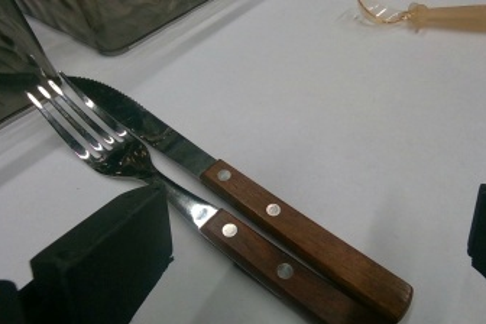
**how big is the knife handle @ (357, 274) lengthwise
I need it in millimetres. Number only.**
96

